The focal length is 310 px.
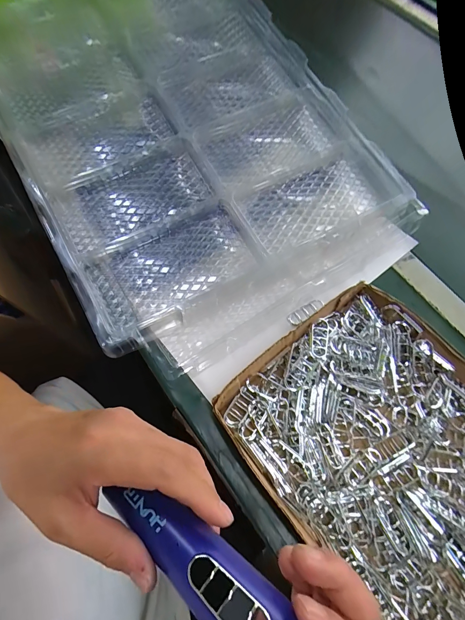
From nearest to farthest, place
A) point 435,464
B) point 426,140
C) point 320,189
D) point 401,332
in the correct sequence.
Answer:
point 435,464 < point 401,332 < point 320,189 < point 426,140

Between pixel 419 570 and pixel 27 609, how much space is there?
35.5cm

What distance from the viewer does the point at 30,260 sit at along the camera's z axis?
0.827 m

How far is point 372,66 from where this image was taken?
76.4 centimetres

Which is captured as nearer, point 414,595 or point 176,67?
point 414,595

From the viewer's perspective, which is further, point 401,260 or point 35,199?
point 401,260

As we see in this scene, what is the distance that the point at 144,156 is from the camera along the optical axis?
0.427m

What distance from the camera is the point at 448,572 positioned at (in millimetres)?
302

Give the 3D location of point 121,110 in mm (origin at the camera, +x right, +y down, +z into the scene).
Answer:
(-158, -277, 454)

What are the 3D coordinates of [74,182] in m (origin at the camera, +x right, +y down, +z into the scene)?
(-0.207, -0.163, 0.407)

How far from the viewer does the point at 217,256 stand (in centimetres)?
39.1

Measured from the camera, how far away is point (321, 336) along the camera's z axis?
378 mm

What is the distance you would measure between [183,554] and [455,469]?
0.324 m

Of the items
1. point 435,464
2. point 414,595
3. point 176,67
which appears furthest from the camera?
point 176,67

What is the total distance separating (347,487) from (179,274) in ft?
0.979

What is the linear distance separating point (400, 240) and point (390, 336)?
15.7 centimetres

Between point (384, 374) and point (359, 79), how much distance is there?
0.706 m

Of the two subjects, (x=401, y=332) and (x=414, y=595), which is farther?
(x=401, y=332)

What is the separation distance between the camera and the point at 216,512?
0.165 m

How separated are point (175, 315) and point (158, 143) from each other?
0.242m

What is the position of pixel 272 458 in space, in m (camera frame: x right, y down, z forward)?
(0.041, 0.159, 0.321)

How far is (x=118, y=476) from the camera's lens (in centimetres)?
16.0

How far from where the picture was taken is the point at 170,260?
1.261 feet
